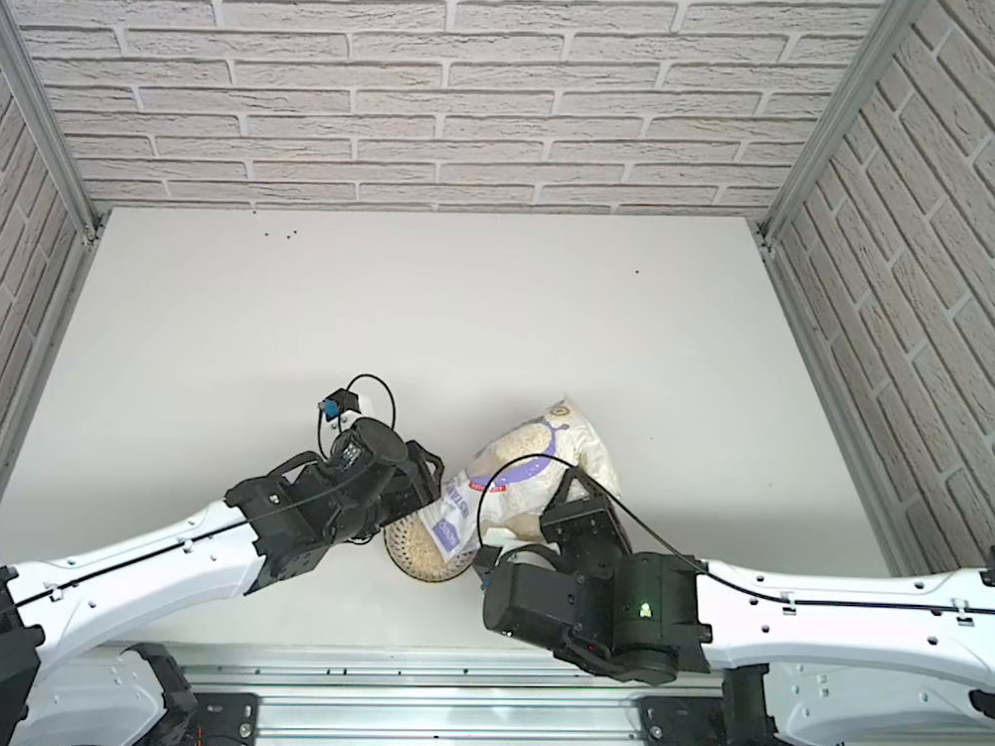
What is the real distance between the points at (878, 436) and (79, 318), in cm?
118.4
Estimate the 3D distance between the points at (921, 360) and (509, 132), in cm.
63.0
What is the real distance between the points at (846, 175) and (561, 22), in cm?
50.1
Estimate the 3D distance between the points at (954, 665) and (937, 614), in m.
0.028
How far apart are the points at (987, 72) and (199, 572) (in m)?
0.982
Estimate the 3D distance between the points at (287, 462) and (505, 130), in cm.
67.3
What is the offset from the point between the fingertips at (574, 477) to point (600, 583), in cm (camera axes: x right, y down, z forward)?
-2.3, 4.0, -17.8
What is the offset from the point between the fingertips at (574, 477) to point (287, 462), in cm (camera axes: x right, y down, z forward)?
-28.6, -4.1, -10.7
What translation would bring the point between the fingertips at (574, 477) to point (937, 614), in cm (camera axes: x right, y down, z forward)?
15.0, 0.6, -31.1
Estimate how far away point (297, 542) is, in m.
0.580
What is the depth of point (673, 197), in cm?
123.3
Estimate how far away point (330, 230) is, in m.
1.231
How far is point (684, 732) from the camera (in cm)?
74.7
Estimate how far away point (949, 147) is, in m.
0.874
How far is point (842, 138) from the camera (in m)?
1.087
